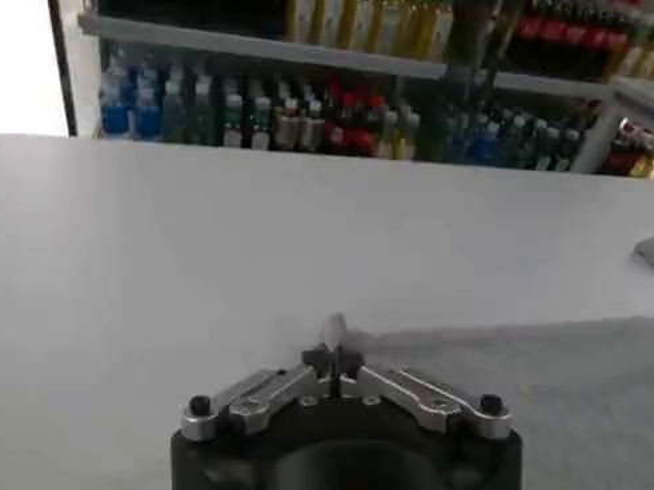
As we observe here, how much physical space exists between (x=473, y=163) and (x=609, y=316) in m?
1.17

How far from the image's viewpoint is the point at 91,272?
0.24 meters

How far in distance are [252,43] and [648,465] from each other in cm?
104.0

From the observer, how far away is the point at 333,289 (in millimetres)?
276

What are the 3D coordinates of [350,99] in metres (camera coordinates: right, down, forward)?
(0.062, -0.390, 1.186)

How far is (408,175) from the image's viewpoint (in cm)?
43.0

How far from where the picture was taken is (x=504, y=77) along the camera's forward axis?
1.23 meters

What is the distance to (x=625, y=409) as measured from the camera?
245mm

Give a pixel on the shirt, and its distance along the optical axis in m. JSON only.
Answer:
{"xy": [572, 398], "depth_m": 0.243}

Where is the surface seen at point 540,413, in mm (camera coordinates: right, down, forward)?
(109, 87, 229)

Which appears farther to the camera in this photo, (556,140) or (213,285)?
(556,140)

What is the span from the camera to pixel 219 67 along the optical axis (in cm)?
119.8

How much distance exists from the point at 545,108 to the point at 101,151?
5.045ft

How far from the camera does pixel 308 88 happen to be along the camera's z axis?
125.4 cm

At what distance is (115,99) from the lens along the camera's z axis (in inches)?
41.02

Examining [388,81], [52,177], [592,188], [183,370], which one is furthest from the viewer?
[388,81]

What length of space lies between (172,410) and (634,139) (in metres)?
1.74

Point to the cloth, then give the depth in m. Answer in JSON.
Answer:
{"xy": [334, 330], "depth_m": 0.235}

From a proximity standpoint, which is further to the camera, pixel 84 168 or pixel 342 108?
pixel 342 108
